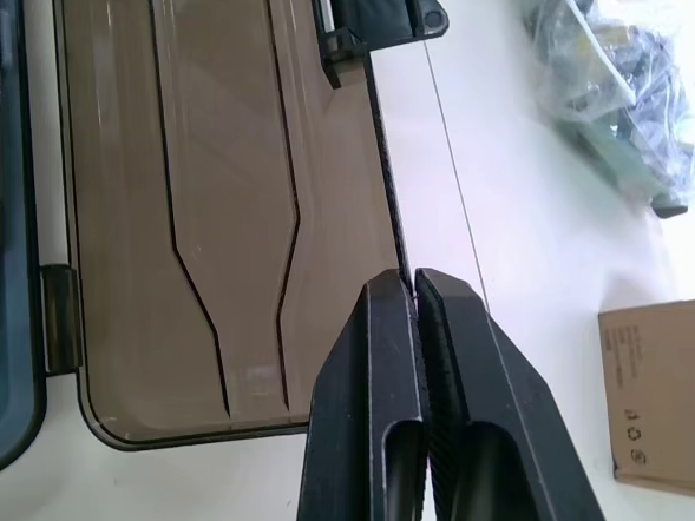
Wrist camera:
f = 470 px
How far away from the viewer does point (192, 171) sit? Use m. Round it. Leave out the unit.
0.14
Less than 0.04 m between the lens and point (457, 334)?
No
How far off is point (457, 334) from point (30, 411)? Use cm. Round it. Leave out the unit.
12
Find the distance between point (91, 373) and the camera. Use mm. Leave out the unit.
123
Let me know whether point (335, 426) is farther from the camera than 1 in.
Yes
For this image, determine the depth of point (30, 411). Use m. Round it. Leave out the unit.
0.12
